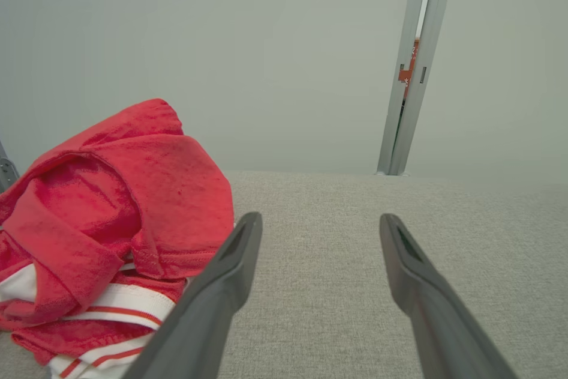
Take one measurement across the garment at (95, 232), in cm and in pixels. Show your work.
True size ≈ 16.5 cm
Endpoints: (13, 339), (180, 122)
Size in pixels = sqrt((180 - 13)^2 + (339 - 122)^2) = 274 px
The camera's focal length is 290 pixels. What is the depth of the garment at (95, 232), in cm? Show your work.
Depth = focal length * true size / size in pixels = 290 * 16.5 / 274 = 17.5 cm
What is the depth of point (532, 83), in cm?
65.8
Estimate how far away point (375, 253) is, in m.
0.284
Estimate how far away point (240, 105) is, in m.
0.671
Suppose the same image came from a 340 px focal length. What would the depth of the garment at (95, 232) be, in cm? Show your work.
Depth = focal length * true size / size in pixels = 340 * 16.5 / 274 = 20.5 cm
